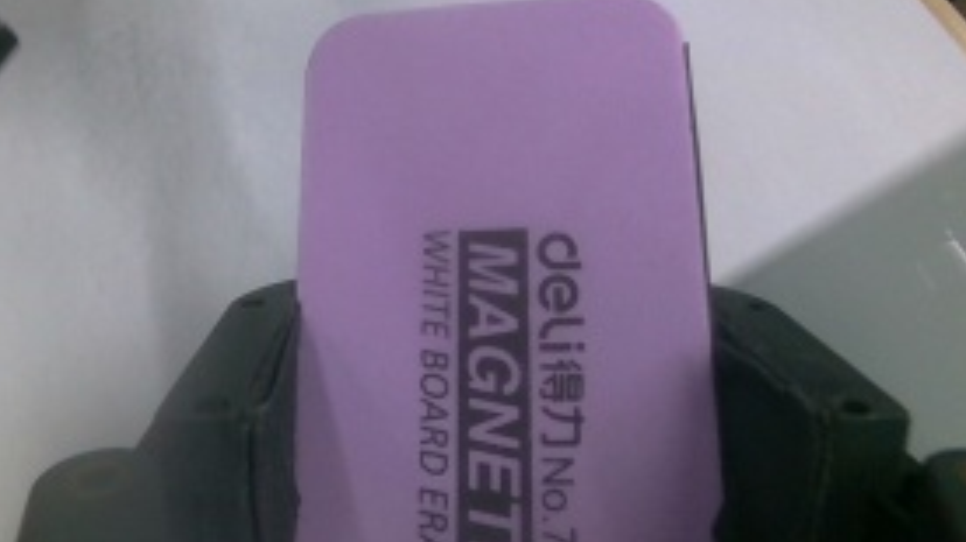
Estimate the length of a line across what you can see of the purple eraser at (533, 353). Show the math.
Physical size ≈ 4.3 cm
Endpoints: (302, 353), (708, 353)
Apparent size = 708 - 302 = 406 px
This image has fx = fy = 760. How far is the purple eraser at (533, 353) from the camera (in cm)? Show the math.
Depth = focal length · physical size / apparent size = 760 · 4.3 / 406 = 8.0 cm
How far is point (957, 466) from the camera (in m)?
0.063
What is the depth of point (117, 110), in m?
0.168
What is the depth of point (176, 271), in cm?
15.1
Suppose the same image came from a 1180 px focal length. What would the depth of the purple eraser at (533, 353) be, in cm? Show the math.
Depth = focal length · physical size / apparent size = 1180 · 4.3 / 406 = 12.5 cm
